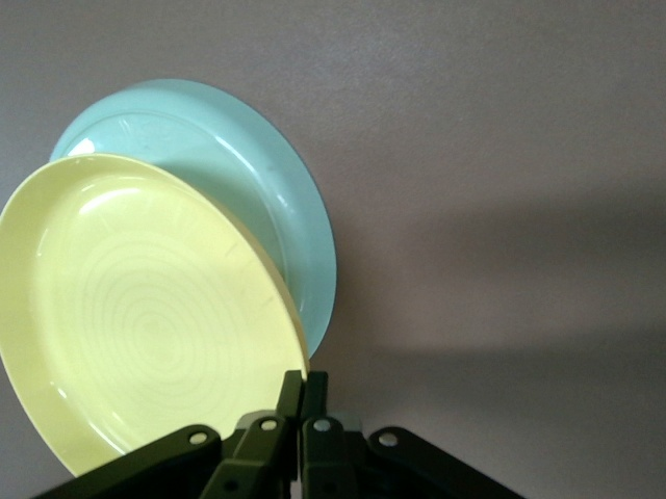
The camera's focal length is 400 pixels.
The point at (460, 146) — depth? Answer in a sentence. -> The point at (460, 146) lies at roughly 159 millimetres from the camera.
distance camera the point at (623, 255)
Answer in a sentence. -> The point at (623, 255) has a depth from the camera of 149 millimetres.
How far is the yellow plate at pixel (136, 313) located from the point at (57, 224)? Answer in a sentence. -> The distance of the yellow plate at pixel (136, 313) from the point at (57, 224) is about 59 millimetres.
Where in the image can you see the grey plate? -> I can't spot any grey plate.
